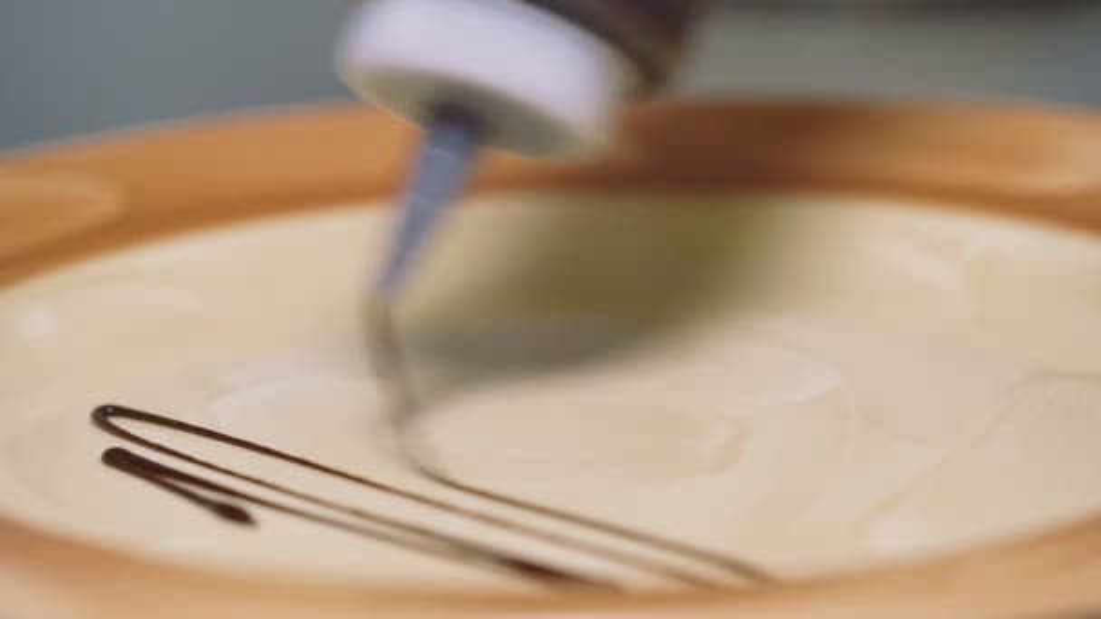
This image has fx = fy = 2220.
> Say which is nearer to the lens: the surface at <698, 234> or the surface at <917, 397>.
The surface at <917, 397> is closest.
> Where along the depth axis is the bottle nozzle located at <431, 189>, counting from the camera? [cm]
Depth: 34.3cm.
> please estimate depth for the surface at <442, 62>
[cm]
Depth: 33.1cm.
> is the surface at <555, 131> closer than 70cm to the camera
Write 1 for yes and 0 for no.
1
